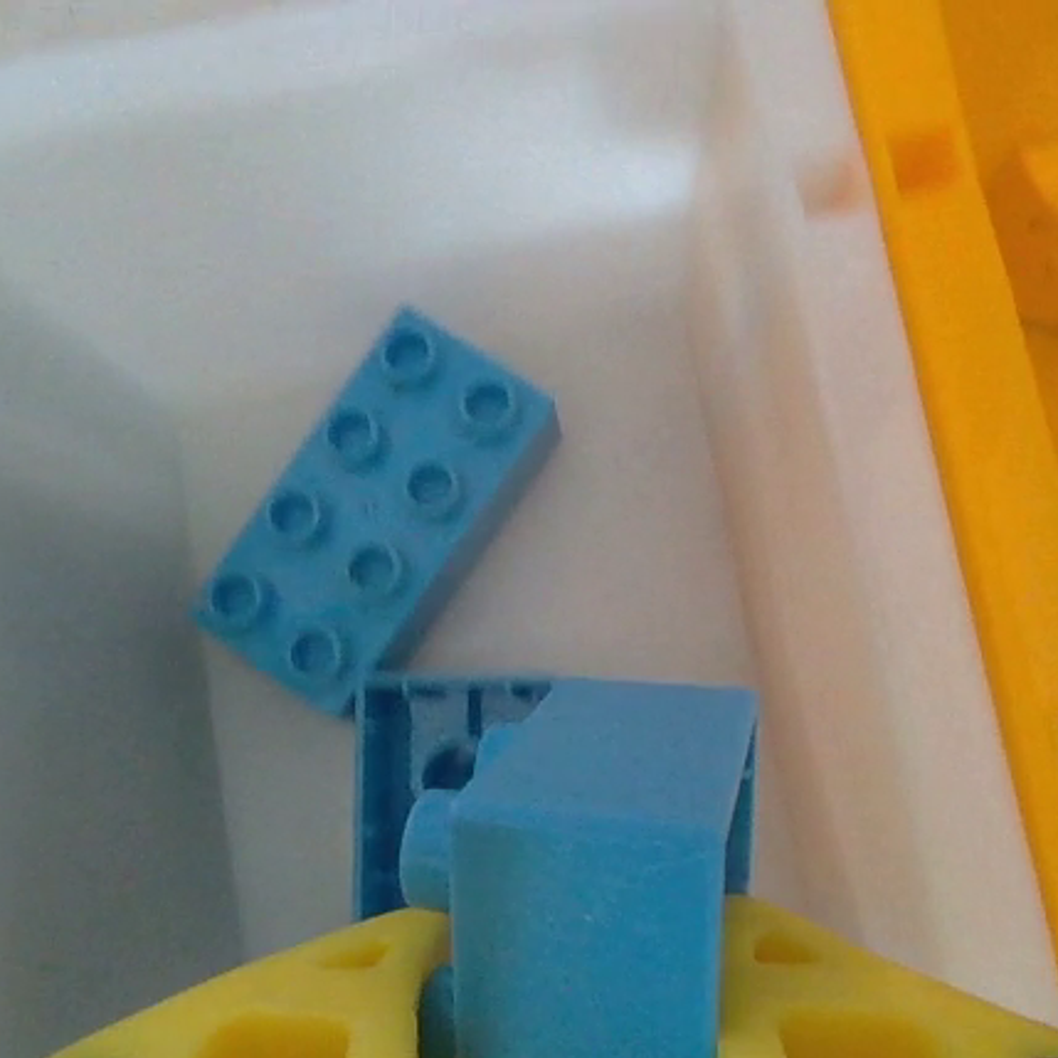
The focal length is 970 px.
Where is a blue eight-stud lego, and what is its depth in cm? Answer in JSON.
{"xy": [376, 524], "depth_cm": 15.9}
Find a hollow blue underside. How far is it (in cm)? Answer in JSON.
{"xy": [400, 765], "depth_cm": 15.2}
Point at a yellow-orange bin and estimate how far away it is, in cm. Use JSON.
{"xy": [943, 445], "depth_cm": 9.6}
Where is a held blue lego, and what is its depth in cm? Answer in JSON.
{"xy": [593, 963], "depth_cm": 6.7}
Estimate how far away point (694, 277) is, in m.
0.156
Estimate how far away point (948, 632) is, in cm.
9.5
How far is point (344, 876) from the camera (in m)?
0.173
